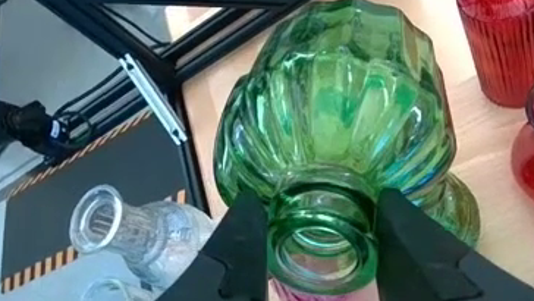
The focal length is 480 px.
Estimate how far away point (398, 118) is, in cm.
11.3
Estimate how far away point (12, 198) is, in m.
2.188
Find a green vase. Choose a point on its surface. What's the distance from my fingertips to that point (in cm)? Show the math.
Where the fingertips would meet: at (312, 221), depth: about 10.9 cm
Green vase: at (335, 134), depth: about 11.0 cm
Ahead = object depth - fingertip depth = 11.0 - 10.9 = 0.1 cm
Right of the fingertips: about 0.5 cm
Down from the fingertips: about -2.0 cm
Distance = sqrt(ahead^2 + right^2 + down^2) = sqrt(0.1^2 + 0.5^2 + (-2.0)^2) = 2.1 cm
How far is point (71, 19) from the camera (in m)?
0.621
